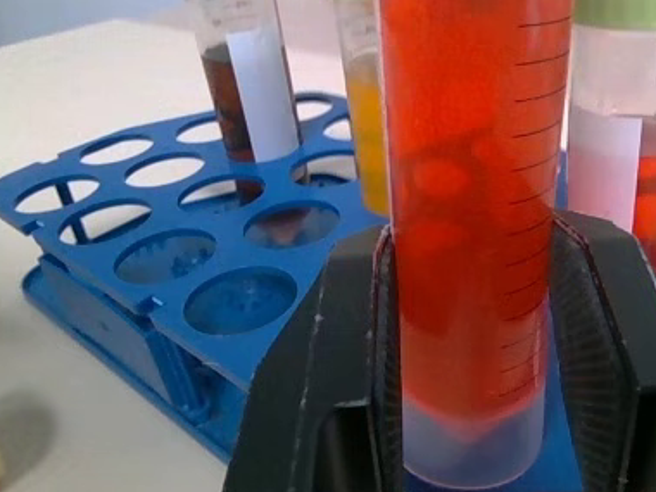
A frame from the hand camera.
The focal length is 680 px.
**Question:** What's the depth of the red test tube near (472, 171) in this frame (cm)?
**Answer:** 8.8 cm

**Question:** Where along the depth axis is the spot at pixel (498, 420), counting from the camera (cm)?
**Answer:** 11.0 cm

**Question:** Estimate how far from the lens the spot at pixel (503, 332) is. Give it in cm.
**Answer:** 10.3 cm

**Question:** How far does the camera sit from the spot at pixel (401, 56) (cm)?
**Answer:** 8.8 cm

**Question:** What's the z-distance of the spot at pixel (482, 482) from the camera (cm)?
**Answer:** 11.8 cm

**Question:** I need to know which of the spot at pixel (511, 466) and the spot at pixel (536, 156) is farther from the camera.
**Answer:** the spot at pixel (511, 466)

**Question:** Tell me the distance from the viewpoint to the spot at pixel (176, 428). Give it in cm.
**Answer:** 20.4 cm

